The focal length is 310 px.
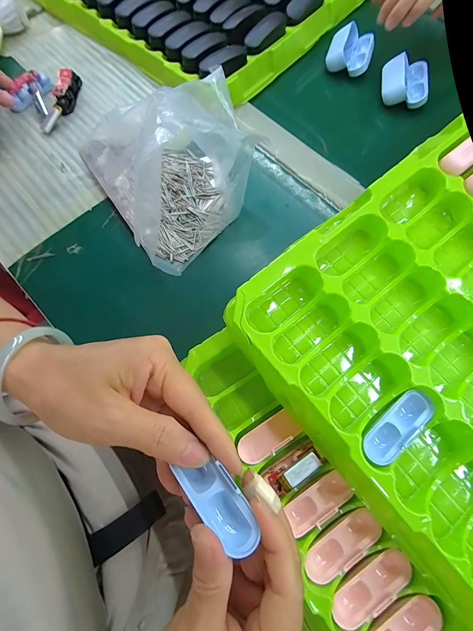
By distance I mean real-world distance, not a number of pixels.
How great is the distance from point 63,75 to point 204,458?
47.3 centimetres

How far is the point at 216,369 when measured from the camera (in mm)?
283

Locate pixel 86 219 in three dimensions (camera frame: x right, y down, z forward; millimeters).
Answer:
(-165, -105, 344)

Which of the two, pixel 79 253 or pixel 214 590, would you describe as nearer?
pixel 214 590

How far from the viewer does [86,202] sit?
0.352 meters

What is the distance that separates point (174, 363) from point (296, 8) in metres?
0.480

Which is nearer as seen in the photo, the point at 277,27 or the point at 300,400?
the point at 300,400

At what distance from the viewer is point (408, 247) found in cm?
25.9

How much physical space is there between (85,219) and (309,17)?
0.386 metres

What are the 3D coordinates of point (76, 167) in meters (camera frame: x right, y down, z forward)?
(-0.186, -0.172, 0.364)

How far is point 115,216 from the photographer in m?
0.345

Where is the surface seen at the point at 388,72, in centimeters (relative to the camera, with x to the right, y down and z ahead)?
(18.7, -29.9, 38.7)

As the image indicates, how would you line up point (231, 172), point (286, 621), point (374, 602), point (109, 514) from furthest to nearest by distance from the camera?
point (231, 172), point (109, 514), point (374, 602), point (286, 621)

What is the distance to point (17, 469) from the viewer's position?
21.3 cm

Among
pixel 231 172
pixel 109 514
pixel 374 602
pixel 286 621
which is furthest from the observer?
pixel 231 172

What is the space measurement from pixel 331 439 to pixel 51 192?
1.274 ft

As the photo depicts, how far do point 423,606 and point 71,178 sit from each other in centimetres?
50.5

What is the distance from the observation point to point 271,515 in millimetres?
161

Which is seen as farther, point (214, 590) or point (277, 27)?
point (277, 27)

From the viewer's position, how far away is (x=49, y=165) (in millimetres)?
367

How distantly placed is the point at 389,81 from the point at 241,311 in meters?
0.360

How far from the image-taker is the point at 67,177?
14.23 inches

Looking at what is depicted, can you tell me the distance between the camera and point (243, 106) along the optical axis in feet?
1.276
